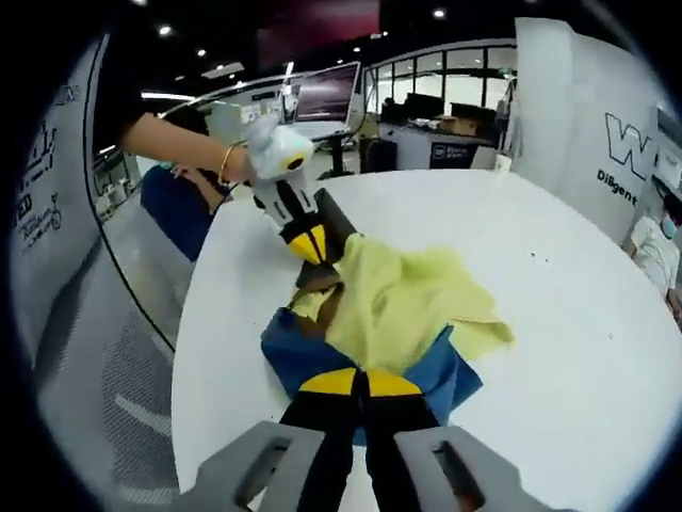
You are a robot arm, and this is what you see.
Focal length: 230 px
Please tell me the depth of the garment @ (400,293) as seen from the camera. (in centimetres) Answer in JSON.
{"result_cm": 24}
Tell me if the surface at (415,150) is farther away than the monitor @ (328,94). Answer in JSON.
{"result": true}
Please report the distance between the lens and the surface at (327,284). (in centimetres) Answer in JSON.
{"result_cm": 28}
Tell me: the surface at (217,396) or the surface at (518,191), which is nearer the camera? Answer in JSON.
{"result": "surface at (217,396)"}
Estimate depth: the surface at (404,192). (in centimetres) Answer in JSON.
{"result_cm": 53}
